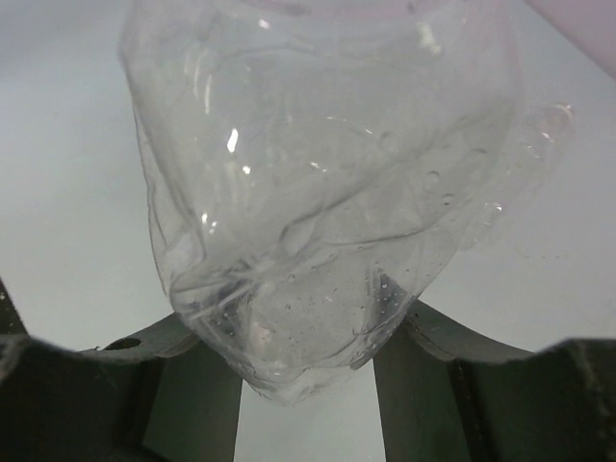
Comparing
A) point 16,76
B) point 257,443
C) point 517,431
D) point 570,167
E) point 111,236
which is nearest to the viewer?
point 517,431

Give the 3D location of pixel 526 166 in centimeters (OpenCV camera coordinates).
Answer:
(23.5, -7.4, 40.9)

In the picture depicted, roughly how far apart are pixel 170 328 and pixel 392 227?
0.963ft

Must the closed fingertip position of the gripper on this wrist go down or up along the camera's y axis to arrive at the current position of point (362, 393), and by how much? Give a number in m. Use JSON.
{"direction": "down", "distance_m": 0.110}

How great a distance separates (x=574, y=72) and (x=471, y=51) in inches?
5.48

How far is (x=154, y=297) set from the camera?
1.000 feet

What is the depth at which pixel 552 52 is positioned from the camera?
494 mm

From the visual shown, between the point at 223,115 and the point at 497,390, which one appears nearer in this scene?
the point at 497,390

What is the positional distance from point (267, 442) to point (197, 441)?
22.7 centimetres

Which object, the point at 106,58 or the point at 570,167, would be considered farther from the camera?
the point at 570,167

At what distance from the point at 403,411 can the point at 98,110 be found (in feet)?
1.30

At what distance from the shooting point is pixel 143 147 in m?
0.35

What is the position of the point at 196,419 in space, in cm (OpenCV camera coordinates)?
(-2.4, 3.8, 7.6)

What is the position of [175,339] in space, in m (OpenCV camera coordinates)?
(-0.029, 0.022, 0.079)

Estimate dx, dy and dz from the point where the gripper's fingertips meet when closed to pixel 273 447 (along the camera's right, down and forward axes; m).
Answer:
(-0.027, 0.141, 0.126)

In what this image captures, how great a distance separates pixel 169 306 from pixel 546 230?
37.0 centimetres

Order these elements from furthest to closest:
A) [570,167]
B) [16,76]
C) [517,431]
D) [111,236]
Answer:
[570,167] → [16,76] → [111,236] → [517,431]

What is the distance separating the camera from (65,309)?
11.51 inches

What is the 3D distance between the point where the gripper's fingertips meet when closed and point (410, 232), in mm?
234

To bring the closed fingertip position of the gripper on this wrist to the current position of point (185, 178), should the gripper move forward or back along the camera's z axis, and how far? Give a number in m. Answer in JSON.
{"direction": "forward", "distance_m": 0.168}

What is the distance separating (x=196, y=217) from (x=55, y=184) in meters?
0.14

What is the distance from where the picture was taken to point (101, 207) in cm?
32.8

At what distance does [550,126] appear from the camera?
43.7 cm

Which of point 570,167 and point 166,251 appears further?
point 570,167

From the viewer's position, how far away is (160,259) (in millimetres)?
314

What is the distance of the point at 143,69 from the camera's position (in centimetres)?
36.3

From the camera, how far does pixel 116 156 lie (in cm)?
34.8
